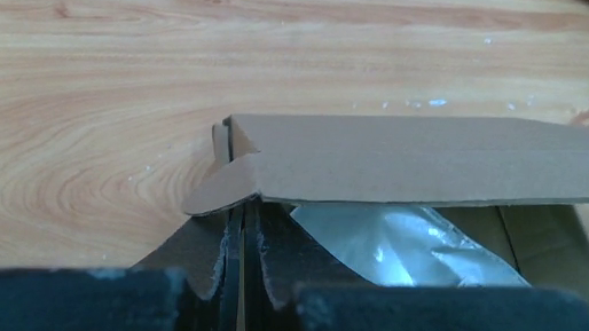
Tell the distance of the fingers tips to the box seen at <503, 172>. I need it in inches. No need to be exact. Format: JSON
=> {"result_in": 3}
